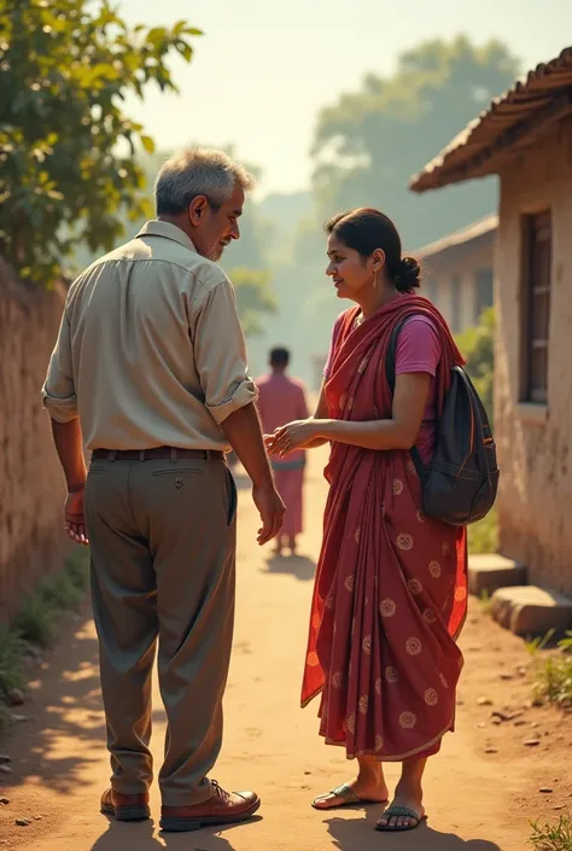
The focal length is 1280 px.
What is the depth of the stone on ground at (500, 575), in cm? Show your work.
Edges: (468, 575), (526, 575)
Actual size ≈ 39.1 cm
Size in pixels = 526 - 468 = 58 px
Depth = focal length × actual size / size in pixels = 1280 × 39.1 / 58 = 862.9 cm
